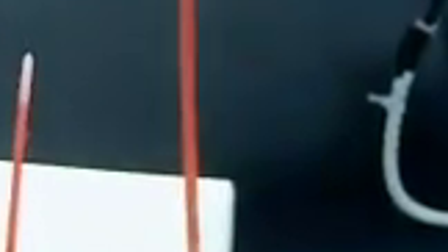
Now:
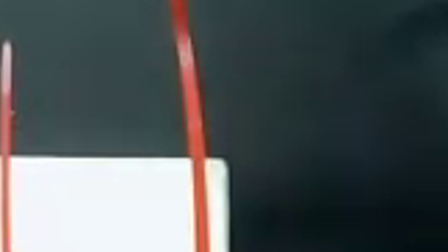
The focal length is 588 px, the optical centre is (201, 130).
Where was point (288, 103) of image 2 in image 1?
[298, 144]
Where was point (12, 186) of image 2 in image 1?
[22, 192]
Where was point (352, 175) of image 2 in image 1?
[358, 218]
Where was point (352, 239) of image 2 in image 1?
out of view
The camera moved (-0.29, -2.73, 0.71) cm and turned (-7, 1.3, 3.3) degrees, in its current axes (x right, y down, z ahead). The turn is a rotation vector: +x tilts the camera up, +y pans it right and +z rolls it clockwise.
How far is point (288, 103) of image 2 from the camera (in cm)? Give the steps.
Match in image 1: (298, 144)
Lens distortion: small
Without the rotation = (298, 144) rotated by (7, -1.3, -3.3) degrees = (283, 67)
Shift in y = 67 − 103 = -36 px
Pixels from centre = 67 − 130 = -63 px
Depth = (focal length × move down − pixels from centre × move ahead) ÷ shift = (588 × (-2.73) − (-63) × 0.71) ÷ (-36) = (-1605.24 − (-44.73)) ÷ (-36) = -1560.51 ÷ (-36) = 43.3 cm
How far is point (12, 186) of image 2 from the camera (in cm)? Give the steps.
Match in image 1: (22, 192)
Lens distortion: too large to triangulate
Estimated depth ≈ 29.3 cm
